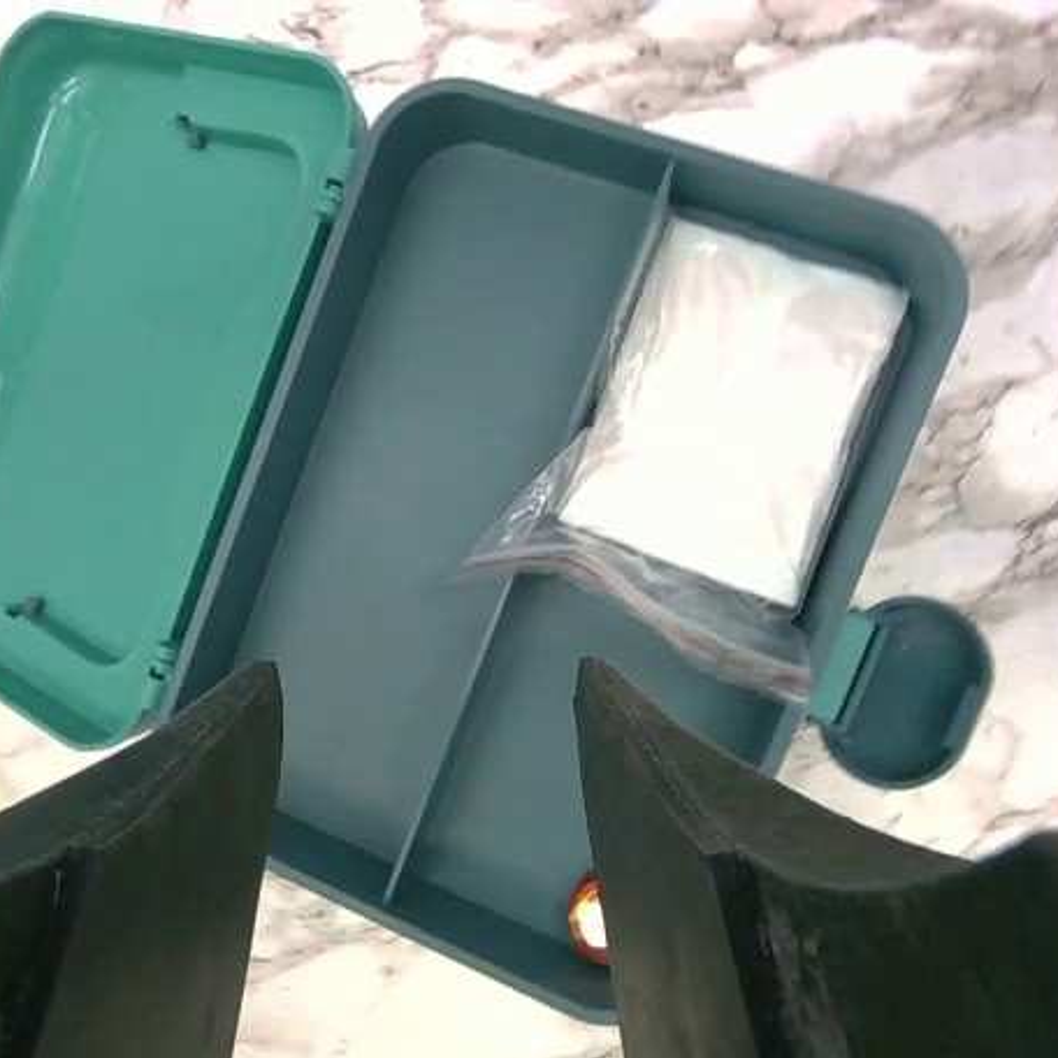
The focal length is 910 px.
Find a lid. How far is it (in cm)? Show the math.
Position in the image: (899, 701)
Edge pixels: (863, 780), (939, 603)
Size in pixels = sqrt((939 - 863)**2 + (780 - 603)**2) = 193 px
Real size ~ 4.8 cm
Distance = focal length * real size / size in pixels = 910 * 4.8 / 193 = 22.6 cm
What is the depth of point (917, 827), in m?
0.334
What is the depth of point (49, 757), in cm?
40.4
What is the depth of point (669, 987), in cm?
8.1
